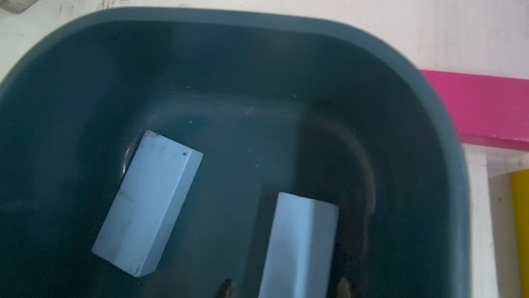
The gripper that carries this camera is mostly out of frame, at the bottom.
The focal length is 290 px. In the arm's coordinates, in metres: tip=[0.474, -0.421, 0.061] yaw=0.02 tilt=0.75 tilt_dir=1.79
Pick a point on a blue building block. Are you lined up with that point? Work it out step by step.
Blue building block: at (295, 278)
Spot straight below the gripper: (302, 273)
Gap right in the picture: about -0.003 m
Gap up in the picture: about -0.002 m
Picture right, in the arm's axes = (cos(yaw), sin(yaw)) = (cos(0.02), sin(0.02)) = (1.000, 0.020)
Picture up, in the arm's axes = (-sin(yaw), cos(yaw)) = (-0.020, 1.000)
Move = gap right * picture right + gap up * picture up = -0.003 * (1.000, 0.020) + (-0.002) * (-0.020, 1.000) = (-0.003, -0.002) m
New position = tip + move = (0.474, -0.421) + (-0.003, -0.002) = (0.471, -0.423) m
Length of the move = sqrt((-0.003)^2 + (-0.002)^2) = 0.004 m
Lined up (within 0.02 m)? 0.004 < 0.02, so yes
